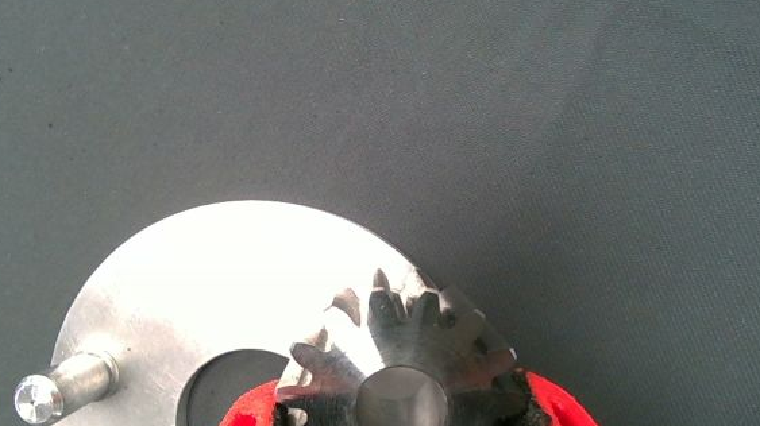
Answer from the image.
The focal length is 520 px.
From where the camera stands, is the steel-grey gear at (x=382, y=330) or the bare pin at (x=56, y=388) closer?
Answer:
The steel-grey gear, it seems.
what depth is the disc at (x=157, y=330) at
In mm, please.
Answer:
155 millimetres from the camera.
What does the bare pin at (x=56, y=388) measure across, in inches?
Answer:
Best guess: 0.5 inches.
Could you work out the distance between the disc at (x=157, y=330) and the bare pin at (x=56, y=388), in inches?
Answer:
My estimate is 1.2 inches.
